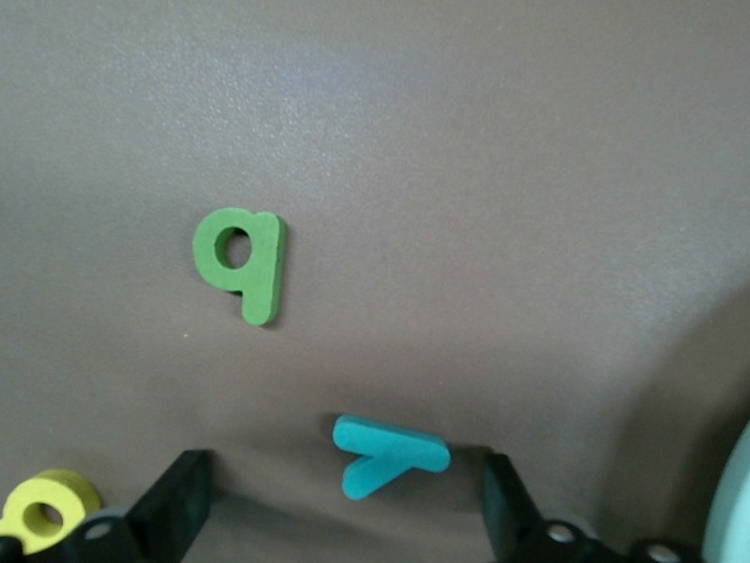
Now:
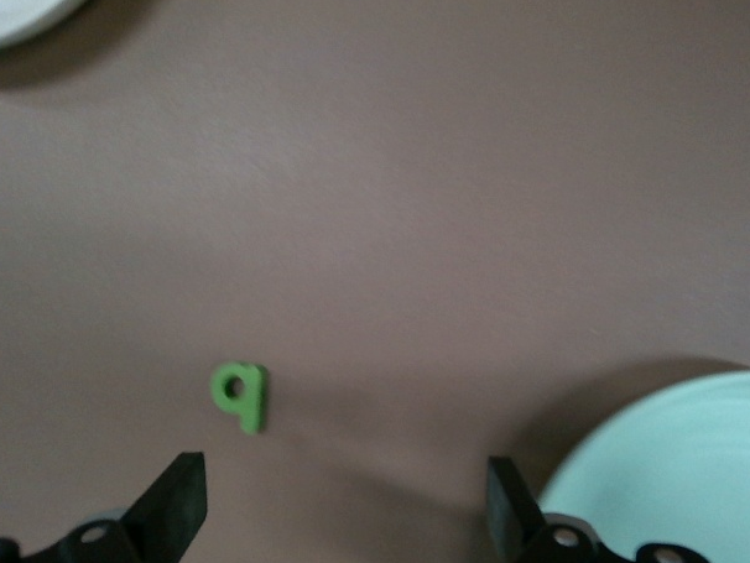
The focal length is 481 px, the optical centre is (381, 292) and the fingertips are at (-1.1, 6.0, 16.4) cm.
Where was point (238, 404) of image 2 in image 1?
[238, 275]
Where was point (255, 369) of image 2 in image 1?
[272, 216]
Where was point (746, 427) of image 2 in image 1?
out of view
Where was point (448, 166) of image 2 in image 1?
out of view
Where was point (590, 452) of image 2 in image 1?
out of view
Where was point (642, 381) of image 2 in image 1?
out of view
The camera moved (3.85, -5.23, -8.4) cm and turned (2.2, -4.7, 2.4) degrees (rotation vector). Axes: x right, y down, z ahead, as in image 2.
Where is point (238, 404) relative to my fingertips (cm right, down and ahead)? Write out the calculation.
Match in image 1: (238, 275)
Lens distortion: small
Without the rotation = (238, 275) rotated by (-2.2, 4.7, -2.4) degrees = (280, 299)
Shift in y = 299 - 404 = -105 px
Pixels from centre = 299 - 292 = 7 px
Depth = (focal length * move down - pixels from centre * move ahead) / shift = (481 * (-5.23) - 7 * (-8.4)) / (-105) = (-2515.63 - (-58.8)) / (-105) = -2456.83 / (-105) = 23.4 cm
Right of the camera = (x - centre x) * depth / focal length = (238 - 381) * 23.4 / 481 = -7.0 cm
Down from the camera = (y - centre y) * depth / focal length = (404 - 292) * 23.4 / 481 = 5.4 cm
From the fingertips = (right, down, depth) - fingertips = (-7.0, 5.4, 23.4) - (-1.1, 6.0, 16.4) = (-5.9, -0.6, 7.0) cm
Would the fingertips close on that exact spot? no
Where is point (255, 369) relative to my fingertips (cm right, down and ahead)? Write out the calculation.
Match in image 1: (272, 216)
Lens distortion: small
Without the rotation = (272, 216) rotated by (-2.2, 4.7, -2.4) degrees = (311, 240)
Shift in y = 240 - 369 = -129 px
Pixels from centre = 240 - 292 = -52 px
Depth = (focal length * move down - pixels from centre * move ahead) / shift = (481 * (-5.23) - (-52) * (-8.4)) / (-129) = (-2515.63 - 436.8) / (-129) = -2952.43 / (-129) = 22.9 cm
Right of the camera = (x - centre x) * depth / focal length = (255 - 381) * 22.9 / 481 = -6.0 cm
Down from the camera = (y - centre y) * depth / focal length = (369 - 292) * 22.9 / 481 = 3.7 cm
From the fingertips = (right, down, depth) - fingertips = (-6.0, 3.7, 22.9) - (-1.1, 6.0, 16.4) = (-4.9, -2.3, 6.5) cm
Would the fingertips close on that exact spot? no
